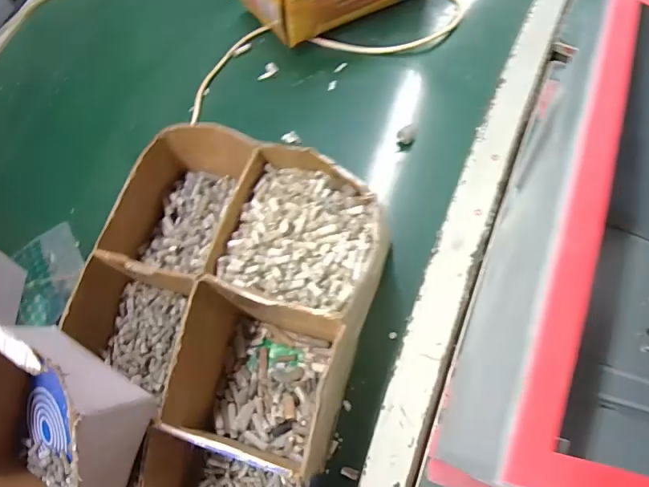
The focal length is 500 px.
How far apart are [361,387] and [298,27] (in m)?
0.45

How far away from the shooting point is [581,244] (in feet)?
0.59

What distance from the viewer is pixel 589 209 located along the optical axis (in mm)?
185

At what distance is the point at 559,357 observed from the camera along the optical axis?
16.3 cm

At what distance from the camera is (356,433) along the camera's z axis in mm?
451

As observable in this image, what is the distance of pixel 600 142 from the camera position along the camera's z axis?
0.20 m

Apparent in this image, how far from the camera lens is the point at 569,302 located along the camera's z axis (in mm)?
171

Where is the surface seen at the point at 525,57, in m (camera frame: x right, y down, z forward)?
(0.236, -0.254, 0.579)

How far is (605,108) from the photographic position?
0.21 meters

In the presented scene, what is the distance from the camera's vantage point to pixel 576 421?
1.383ft

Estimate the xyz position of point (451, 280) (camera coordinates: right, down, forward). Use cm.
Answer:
(12.7, 3.6, 48.2)

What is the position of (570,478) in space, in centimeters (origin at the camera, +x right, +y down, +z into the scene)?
(8.6, 8.4, 14.7)

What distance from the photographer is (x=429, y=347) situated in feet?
1.51
